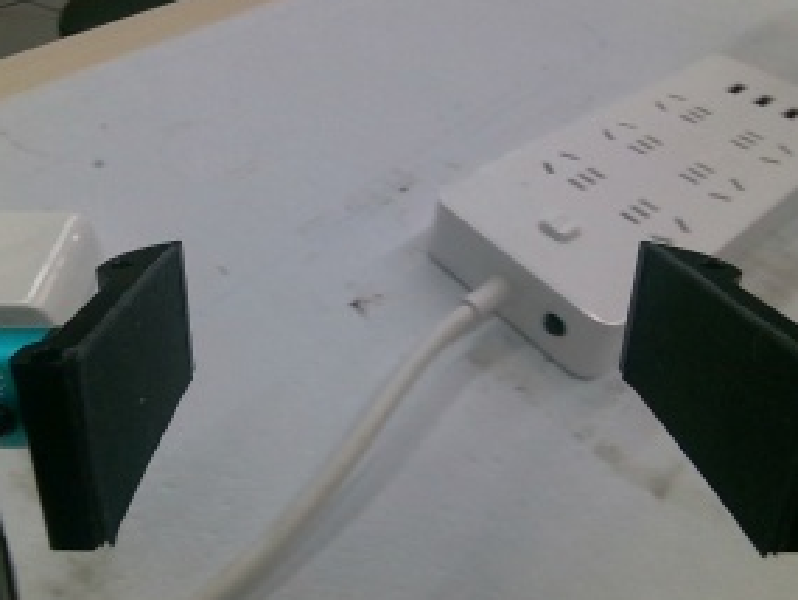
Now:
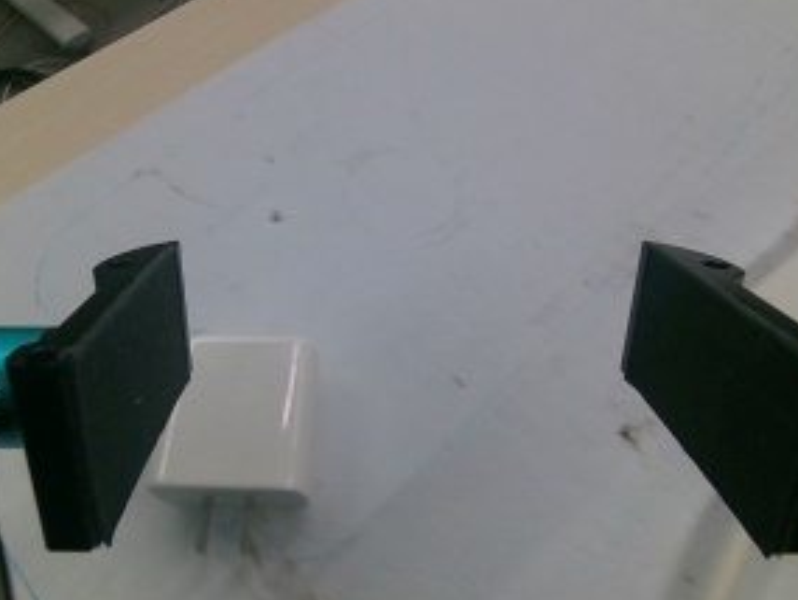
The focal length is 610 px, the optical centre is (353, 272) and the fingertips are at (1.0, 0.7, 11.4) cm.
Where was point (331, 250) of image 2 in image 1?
[139, 185]
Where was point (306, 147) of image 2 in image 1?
[138, 119]
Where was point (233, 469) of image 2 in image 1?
out of view
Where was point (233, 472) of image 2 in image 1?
out of view
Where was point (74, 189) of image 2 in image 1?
out of view
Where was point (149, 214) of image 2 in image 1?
out of view
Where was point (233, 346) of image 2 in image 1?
[15, 221]
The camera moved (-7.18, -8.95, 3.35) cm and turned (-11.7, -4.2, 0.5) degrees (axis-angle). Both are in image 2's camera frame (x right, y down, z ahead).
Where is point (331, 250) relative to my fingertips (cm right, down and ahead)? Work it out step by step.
Same point in image 1: (139, 185)
Lens distortion: small
Corrected for the turn = (139, 185) rotated by (11.7, 4.2, -0.5) degrees = (177, 58)
Disparity in y = 58 - 250 = -192 px
Pixels from centre = 58 - 272 = -214 px
Depth = (focal length * move down - pixels from centre * move ahead) / disparity = (610 * (-8.95) - (-214) * 3.35) / (-192) = (-5459.5 - (-716.9)) / (-192) = -4742.6 / (-192) = 24.7 cm
Right of the camera = (x - centre x) * depth / focal length = (331 - 353) * 24.7 / 610 = -0.9 cm
Down from the camera = (y - centre y) * depth / focal length = (250 - 272) * 24.7 / 610 = -0.9 cm
Offset = (right, down, depth) - fingertips = (-0.9, -0.9, 24.7) - (1.0, 0.7, 11.4) = (-1.9, -1.6, 13.3) cm
Would the fingertips close on that exact spot? no
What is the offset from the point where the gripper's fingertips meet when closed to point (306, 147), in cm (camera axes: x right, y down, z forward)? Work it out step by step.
Same point in image 1: (138, 119)
Lens distortion: small
Corrected for the turn = (138, 119) rotated by (11.7, 4.2, -0.5) degrees = (171, -15)
Disparity in y = -15 - 147 = -162 px
Pixels from centre = -15 - 272 = -287 px
Depth = (focal length * move down - pixels from centre * move ahead) / disparity = (610 * (-8.95) - (-287) * 3.35) / (-162) = (-5459.5 - (-961.45)) / (-162) = -4498.05 / (-162) = 27.8 cm
Right of the camera = (x - centre x) * depth / focal length = (306 - 353) * 27.8 / 610 = -2.1 cm
Down from the camera = (y - centre y) * depth / focal length = (147 - 272) * 27.8 / 610 = -5.7 cm
Offset = (right, down, depth) - fingertips = (-2.1, -5.7, 27.8) - (1.0, 0.7, 11.4) = (-3.1, -6.4, 16.4) cm
Would the fingertips close on that exact spot? no
